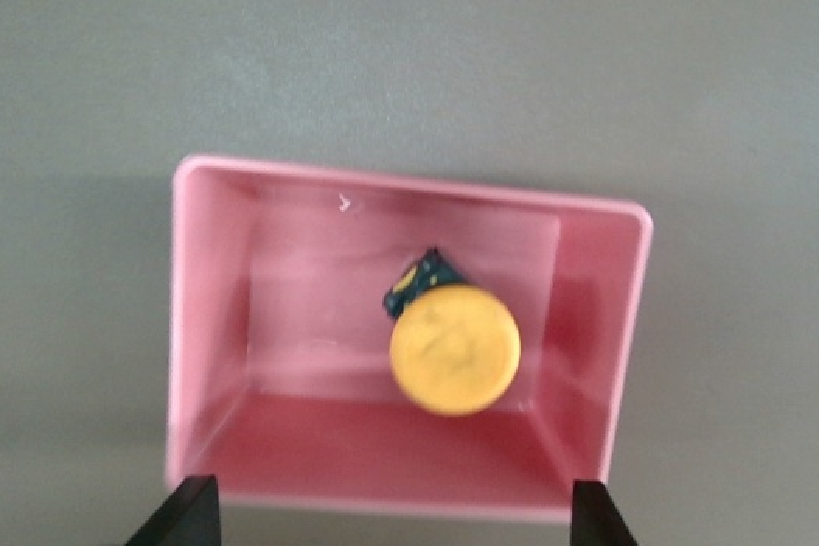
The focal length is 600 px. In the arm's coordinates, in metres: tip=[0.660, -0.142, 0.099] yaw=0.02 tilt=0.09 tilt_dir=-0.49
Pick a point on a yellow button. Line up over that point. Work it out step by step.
Yellow button: at (456, 350)
Where the gripper would land: (394, 378)
Error right in the image ~ 0.017 m
Error up in the image ~ 0.037 m
Image right, in the arm's axes = (cos(yaw), sin(yaw)) = (cos(0.02), sin(0.02)) = (1.000, 0.020)
Image up, in the arm's axes = (-sin(yaw), cos(yaw)) = (-0.020, 1.000)
Move = error right * image right + error up * image up = 0.017 * (1.000, 0.020) + 0.037 * (-0.020, 1.000) = (0.016, 0.037) m
New position = tip + move = (0.660, -0.142) + (0.016, 0.037) = (0.676, -0.105) m
Distance to move = sqrt(0.016**2 + 0.037**2) = 0.040 m
Lined up already (within 0.02 m)? 0.040 >= 0.02, so no
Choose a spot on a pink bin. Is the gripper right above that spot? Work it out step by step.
Pink bin: at (221, 416)
Where the gripper would land: (394, 378)
Error right in the image ~ -0.066 m
Error up in the image ~ -0.003 m
Image right, in the arm's axes = (cos(yaw), sin(yaw)) = (cos(0.02), sin(0.02)) = (1.000, 0.020)
Image up, in the arm's axes = (-sin(yaw), cos(yaw)) = (-0.020, 1.000)
Move = error right * image right + error up * image up = -0.066 * (1.000, 0.020) + (-0.003) * (-0.020, 1.000) = (-0.066, -0.004) m
New position = tip + move = (0.660, -0.142) + (-0.066, -0.004) = (0.594, -0.146) m
Distance to move = sqrt((-0.066)**2 + (-0.004)**2) = 0.066 m
Lined up (within 0.02 m)? 0.066 >= 0.02, so no
